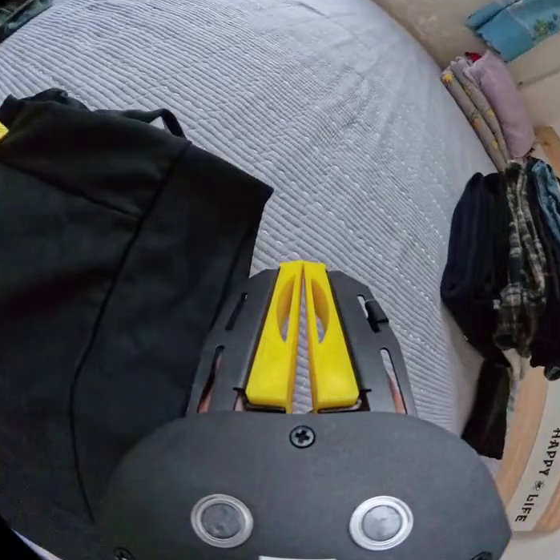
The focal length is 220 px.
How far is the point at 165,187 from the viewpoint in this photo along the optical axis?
0.139 metres

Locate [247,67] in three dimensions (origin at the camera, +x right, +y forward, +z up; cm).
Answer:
(-5.3, 21.7, 28.0)

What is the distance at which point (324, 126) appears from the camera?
263 millimetres

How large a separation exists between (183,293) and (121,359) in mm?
64

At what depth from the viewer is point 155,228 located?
14.0 centimetres

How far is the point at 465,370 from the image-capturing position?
38.5 centimetres

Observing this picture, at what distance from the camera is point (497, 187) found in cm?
30.8

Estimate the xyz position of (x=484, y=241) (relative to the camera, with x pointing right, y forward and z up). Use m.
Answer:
(0.379, 0.305, 0.065)

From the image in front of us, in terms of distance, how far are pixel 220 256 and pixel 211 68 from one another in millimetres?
245

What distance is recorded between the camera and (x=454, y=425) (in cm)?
35.8

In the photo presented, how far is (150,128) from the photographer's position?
125 millimetres

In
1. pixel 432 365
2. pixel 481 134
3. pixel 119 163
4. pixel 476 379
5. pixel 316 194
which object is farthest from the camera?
pixel 481 134

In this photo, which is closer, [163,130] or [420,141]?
[163,130]

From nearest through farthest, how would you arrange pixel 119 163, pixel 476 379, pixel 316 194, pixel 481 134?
pixel 119 163, pixel 316 194, pixel 476 379, pixel 481 134

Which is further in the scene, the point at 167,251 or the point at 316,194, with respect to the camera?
the point at 316,194

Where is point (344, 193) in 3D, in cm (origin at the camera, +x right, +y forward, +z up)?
(8.2, 26.6, 11.1)

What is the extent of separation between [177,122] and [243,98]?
8.9 centimetres

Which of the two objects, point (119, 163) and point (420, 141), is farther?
point (420, 141)

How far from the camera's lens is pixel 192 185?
0.148 m

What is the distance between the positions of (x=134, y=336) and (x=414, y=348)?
35.0 cm

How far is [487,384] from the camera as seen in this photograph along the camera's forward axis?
397 mm

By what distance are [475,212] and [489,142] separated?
3.218ft
